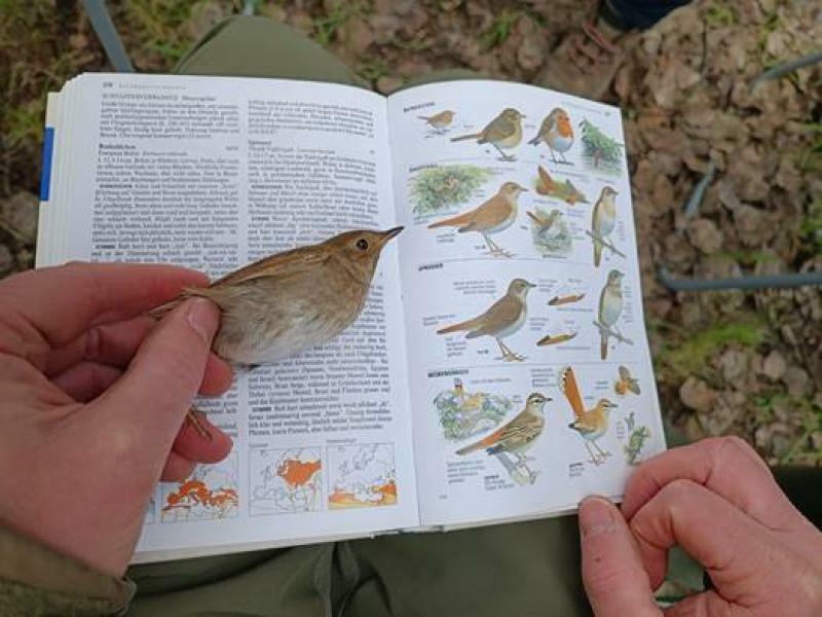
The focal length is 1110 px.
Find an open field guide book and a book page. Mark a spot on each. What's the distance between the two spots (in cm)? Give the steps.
Open field guide book: pixel (438, 321), depth: about 47.8 cm
Book page: pixel (217, 226), depth: about 47.4 cm
Offset in the image plane: about 10.3 cm
Depth offset = 47.8 - 47.4 = 0.4 cm
Distance = sqrt(offset in the image plane^2 + depth offset^2) = sqrt(10.3^2 + 0.4^2) = 10.3 cm
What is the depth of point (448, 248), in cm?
48.6
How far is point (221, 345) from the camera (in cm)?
43.2
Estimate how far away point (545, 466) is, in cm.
47.3
